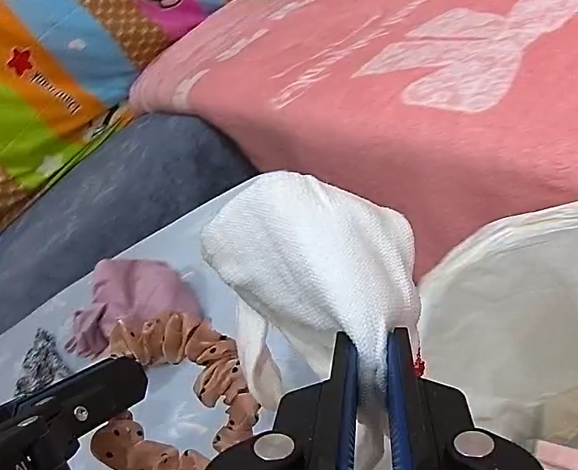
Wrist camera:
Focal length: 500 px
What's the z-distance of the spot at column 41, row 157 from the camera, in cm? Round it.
It's roughly 107 cm from the lens.
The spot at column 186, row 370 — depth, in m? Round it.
Roughly 0.40 m from the viewpoint.
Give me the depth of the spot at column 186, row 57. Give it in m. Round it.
That's 1.08 m.
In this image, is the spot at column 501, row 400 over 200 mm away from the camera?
Yes
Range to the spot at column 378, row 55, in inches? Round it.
22 in from the camera.
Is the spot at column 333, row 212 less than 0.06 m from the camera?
No
